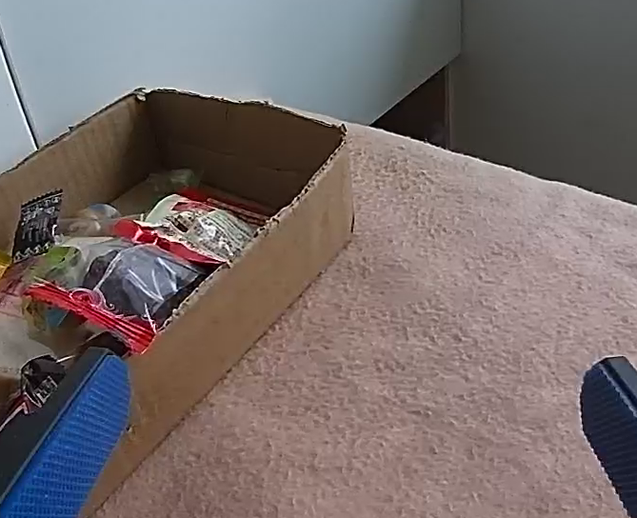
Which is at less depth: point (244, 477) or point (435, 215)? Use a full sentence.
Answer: From the camera's viewpoint, the closer of point (244, 477) and point (435, 215) is point (244, 477).
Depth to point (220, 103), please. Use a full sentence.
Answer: The scene depth at point (220, 103) is 13.2 inches.
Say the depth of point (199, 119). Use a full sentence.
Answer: From the viewpoint of this photo, point (199, 119) is 13.9 inches away.
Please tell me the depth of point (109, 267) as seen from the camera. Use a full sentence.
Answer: The estimated depth of point (109, 267) from the camera is 8.3 inches.
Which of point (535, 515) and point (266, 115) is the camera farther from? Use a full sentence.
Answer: In terms of distance to the camera, between point (535, 515) and point (266, 115) the larger belongs to point (266, 115).
